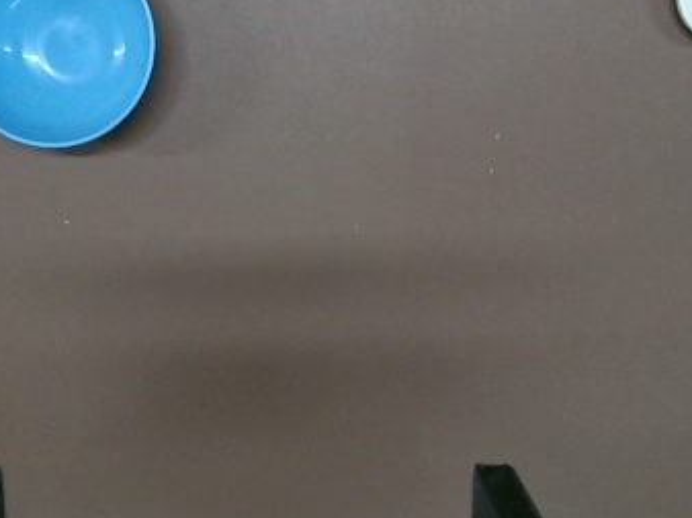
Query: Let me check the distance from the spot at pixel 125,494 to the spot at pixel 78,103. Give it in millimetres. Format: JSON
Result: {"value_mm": 286}
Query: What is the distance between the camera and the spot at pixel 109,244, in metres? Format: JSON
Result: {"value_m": 0.552}
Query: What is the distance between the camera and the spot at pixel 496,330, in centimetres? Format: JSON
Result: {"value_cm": 57.8}
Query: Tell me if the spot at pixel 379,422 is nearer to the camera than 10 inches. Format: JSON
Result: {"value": false}
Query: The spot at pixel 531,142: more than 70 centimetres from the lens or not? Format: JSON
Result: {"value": false}
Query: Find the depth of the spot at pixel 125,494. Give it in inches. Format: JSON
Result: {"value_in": 23.2}
